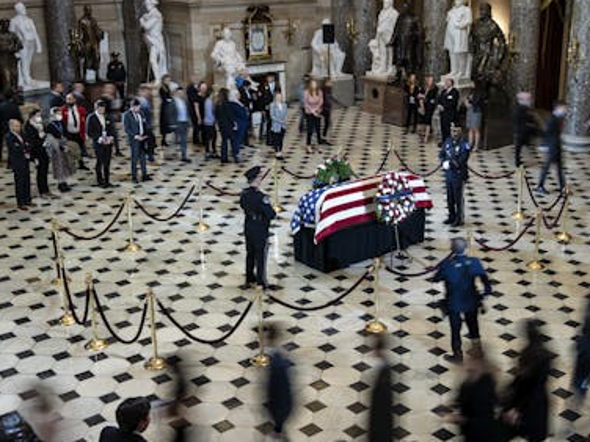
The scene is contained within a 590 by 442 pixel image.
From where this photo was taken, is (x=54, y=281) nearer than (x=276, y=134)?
Yes

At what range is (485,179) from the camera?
1404cm

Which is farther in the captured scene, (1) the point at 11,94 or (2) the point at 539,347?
(1) the point at 11,94

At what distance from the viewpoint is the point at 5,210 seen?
1310 centimetres

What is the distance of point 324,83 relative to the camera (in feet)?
56.2

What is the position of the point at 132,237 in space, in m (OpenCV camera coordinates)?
(-2.19, 0.23, 11.66)

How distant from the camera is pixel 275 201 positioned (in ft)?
43.1

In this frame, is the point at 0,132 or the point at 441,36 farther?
the point at 441,36

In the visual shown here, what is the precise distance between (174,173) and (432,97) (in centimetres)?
535

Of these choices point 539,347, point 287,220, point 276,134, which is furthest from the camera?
point 276,134

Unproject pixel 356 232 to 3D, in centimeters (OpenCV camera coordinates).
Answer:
(79, 15, 1049)

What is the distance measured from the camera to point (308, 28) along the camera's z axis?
20792 mm

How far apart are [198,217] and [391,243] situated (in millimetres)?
3210

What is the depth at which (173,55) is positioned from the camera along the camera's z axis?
19.9 m

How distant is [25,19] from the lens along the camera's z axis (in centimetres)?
1846

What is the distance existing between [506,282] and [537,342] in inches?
177

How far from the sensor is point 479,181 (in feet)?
46.9

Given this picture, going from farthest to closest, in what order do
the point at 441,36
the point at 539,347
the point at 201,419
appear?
the point at 441,36
the point at 201,419
the point at 539,347

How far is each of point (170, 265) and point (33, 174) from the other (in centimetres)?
539

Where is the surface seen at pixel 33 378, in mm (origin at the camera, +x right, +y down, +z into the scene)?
(-2452, 1493, 8195)

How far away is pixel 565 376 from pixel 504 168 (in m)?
7.60

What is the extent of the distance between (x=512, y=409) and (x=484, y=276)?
1976mm

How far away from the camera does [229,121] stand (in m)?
15.3
